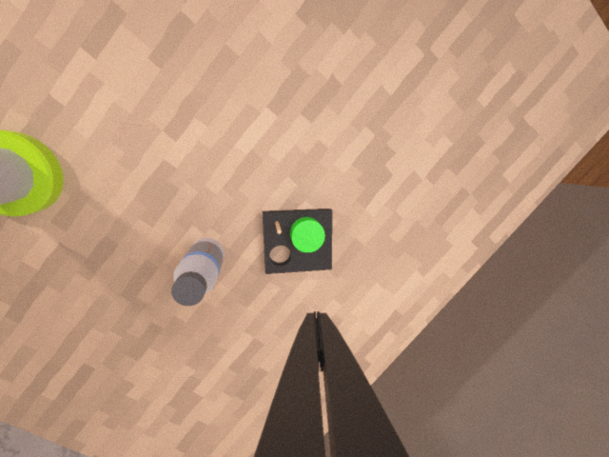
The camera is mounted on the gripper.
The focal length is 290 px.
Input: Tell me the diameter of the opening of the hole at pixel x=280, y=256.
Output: 1.1 in
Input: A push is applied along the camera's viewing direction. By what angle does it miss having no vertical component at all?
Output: 73°
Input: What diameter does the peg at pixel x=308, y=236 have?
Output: 1.6 in
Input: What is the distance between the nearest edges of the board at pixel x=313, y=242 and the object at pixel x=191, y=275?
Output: 2.0 in
